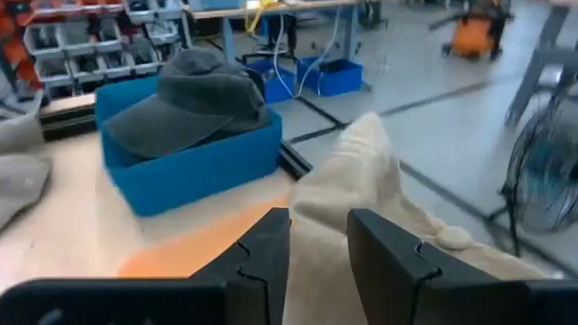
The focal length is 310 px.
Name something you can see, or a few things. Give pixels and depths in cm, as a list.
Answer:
- dark hat (196,88): 36.4 cm

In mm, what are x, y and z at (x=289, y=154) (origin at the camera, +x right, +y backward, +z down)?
(0, -364, -9)

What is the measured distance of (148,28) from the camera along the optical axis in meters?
1.89

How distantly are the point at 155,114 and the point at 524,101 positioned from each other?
8.473 ft

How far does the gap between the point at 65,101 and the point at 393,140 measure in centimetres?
190.8

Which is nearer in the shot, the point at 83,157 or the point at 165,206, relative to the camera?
the point at 165,206

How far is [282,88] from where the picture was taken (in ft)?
8.37

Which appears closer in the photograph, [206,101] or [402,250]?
[402,250]

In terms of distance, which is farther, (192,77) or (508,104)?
(508,104)

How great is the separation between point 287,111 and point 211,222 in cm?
222.3

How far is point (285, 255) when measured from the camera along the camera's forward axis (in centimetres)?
8.4

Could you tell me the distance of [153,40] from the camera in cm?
192.5

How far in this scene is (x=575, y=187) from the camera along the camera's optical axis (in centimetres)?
131.6

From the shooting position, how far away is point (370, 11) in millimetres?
3887

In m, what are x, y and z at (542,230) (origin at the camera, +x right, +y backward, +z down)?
(1.133, -1.377, 0.305)

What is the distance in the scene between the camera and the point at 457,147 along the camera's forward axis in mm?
2004

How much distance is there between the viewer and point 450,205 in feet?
5.10

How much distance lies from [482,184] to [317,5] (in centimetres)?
162.4
